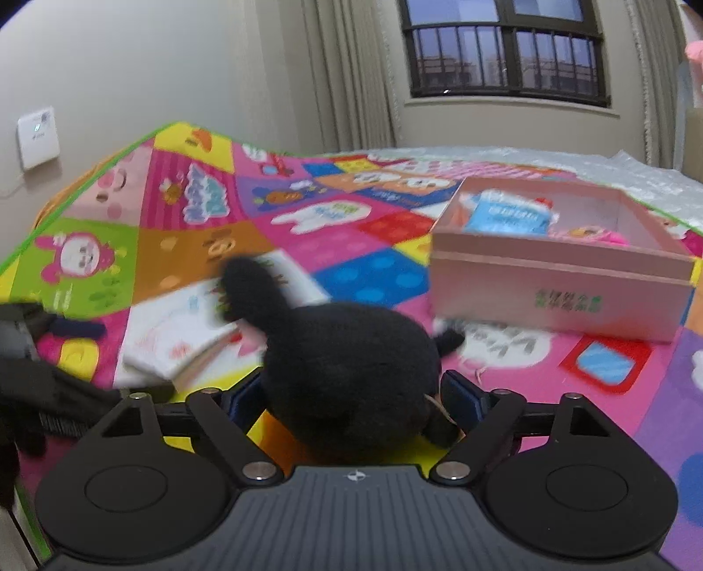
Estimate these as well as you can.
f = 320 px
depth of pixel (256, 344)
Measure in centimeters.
It's about 23.1 centimetres away.

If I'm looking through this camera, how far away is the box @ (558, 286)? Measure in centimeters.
Somewhere near 18.1 centimetres.

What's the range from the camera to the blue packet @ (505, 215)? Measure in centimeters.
It's 22.6 centimetres away.

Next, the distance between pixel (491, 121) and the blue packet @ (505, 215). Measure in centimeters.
It comes to 197.6 centimetres.

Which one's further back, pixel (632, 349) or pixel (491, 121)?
Pixel (491, 121) is deeper.

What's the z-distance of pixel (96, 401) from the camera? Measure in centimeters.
I'd estimate 11.8 centimetres.

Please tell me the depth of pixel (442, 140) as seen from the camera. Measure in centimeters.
About 190.9 centimetres.

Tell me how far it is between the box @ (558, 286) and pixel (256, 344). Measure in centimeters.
Looks like 21.2 centimetres.

